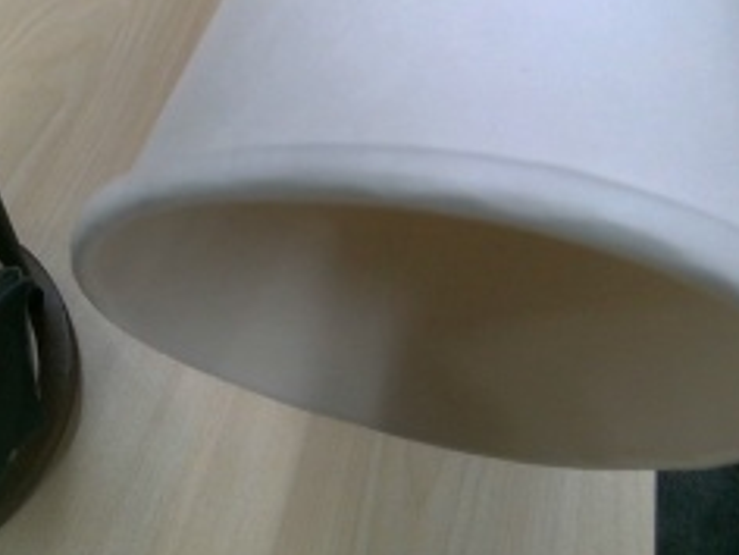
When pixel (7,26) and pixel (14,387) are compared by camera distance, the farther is pixel (7,26).
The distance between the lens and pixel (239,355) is 10.4 cm.
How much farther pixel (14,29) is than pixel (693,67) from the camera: 18.9 cm.
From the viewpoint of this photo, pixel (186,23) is 27.6 cm away.
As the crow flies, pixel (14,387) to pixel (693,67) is 8.0 cm.
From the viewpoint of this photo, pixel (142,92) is 25.4 cm away.
